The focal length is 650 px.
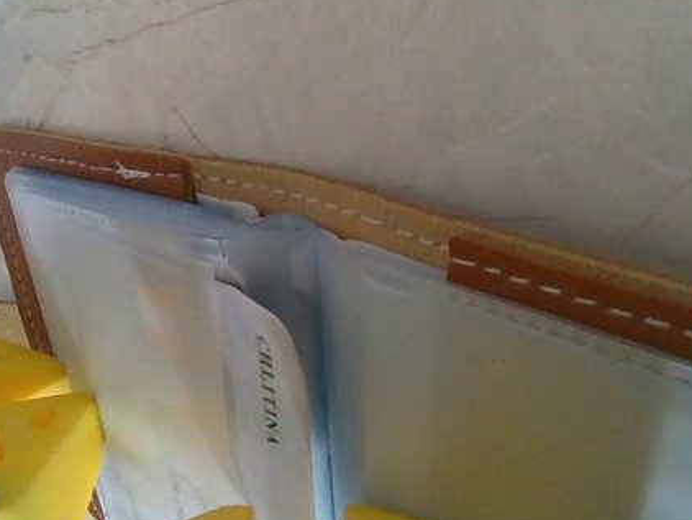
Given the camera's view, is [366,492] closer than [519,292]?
No

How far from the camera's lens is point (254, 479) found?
0.096m

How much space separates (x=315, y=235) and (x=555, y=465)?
0.123 ft

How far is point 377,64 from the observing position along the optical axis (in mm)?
73

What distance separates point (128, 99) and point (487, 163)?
0.185 ft

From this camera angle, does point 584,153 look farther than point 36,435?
No

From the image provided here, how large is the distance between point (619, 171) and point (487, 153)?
0.043 ft

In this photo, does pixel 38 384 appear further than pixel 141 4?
Yes

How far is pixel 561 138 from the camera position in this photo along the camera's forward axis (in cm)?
6.6

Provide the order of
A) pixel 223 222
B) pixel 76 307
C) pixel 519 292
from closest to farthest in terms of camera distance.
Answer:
pixel 519 292 < pixel 223 222 < pixel 76 307

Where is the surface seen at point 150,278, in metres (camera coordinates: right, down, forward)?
(-0.030, 0.003, 0.095)

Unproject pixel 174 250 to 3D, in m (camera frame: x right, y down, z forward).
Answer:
(-0.024, -0.001, 0.088)

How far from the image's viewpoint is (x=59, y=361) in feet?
0.420

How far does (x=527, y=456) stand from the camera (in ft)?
0.225

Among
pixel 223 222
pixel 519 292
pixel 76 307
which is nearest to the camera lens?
pixel 519 292

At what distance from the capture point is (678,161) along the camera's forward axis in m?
0.062

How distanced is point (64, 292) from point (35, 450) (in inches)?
1.14

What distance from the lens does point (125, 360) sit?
0.357ft

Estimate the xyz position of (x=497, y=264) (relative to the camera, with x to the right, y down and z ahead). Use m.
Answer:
(0.015, 0.001, 0.065)

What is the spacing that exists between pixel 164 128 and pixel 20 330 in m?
0.077

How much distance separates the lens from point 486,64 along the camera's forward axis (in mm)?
67

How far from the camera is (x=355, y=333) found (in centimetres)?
7.8

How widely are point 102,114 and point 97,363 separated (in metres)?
0.046
